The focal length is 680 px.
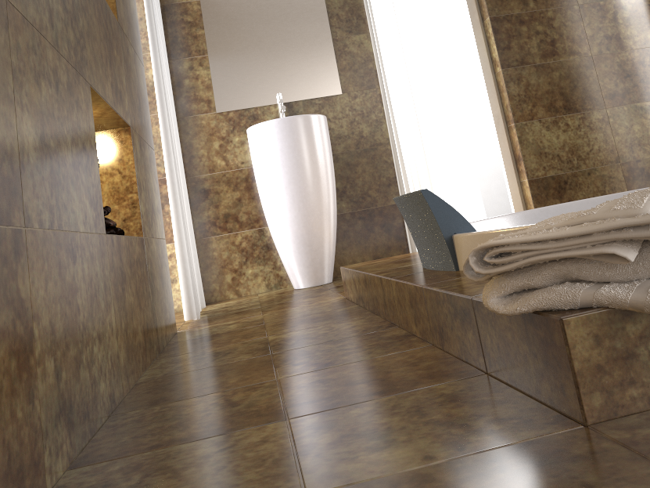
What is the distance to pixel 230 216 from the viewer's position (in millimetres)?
3986

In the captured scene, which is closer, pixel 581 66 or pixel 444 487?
pixel 444 487

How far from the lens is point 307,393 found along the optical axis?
1.30 m

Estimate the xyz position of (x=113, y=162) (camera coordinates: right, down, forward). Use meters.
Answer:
(-0.67, -0.26, 2.17)

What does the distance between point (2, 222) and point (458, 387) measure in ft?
2.36

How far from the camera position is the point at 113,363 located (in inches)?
60.6

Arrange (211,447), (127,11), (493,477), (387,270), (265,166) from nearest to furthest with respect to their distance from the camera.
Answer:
(493,477), (211,447), (387,270), (127,11), (265,166)

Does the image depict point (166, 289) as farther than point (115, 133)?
Yes

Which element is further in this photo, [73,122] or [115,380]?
[115,380]

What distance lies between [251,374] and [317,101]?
8.87 feet

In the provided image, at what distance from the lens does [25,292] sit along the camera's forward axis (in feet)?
3.26

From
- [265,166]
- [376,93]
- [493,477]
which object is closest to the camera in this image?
[493,477]

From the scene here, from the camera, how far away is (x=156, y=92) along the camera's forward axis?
2.90 meters

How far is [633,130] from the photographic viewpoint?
427 cm

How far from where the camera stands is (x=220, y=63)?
3970 mm

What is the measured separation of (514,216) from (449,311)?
1.48 m

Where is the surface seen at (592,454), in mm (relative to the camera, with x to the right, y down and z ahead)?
(280, 214, 769)

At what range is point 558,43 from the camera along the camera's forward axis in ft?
13.9

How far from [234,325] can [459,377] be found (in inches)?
60.1

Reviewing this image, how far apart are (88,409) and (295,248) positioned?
241 centimetres

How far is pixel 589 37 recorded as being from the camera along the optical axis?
4246mm

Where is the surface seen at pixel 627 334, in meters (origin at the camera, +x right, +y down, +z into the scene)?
(0.37, 0.11, 0.86)

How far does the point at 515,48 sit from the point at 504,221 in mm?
1973
